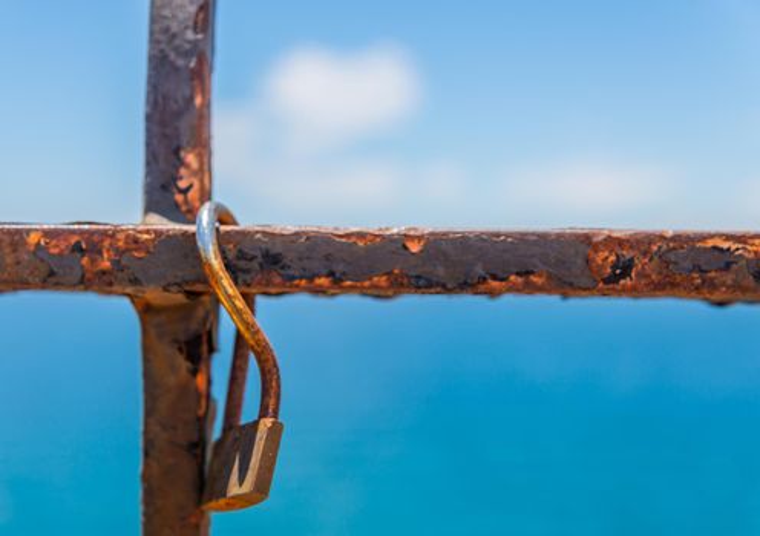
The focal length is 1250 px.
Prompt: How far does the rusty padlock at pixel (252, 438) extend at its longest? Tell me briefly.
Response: It measures roughly 10.7 centimetres.

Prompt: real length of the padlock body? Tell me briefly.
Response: Somewhere around 3.8 centimetres.

